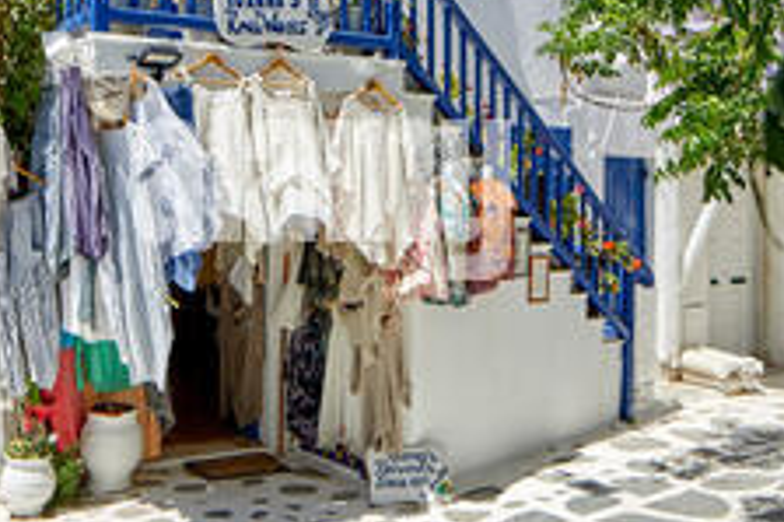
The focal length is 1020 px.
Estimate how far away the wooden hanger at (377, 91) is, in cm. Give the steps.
Opposite edges: (366, 79), (398, 108)
Physical size ≈ 33.0 cm
Size in pixels = √((398 − 366)² + (108 − 79)²) = 43 px
Distance from the camera = focal length × physical size ÷ size in pixels = 1020 × 33.0 ÷ 43 = 782.8 cm
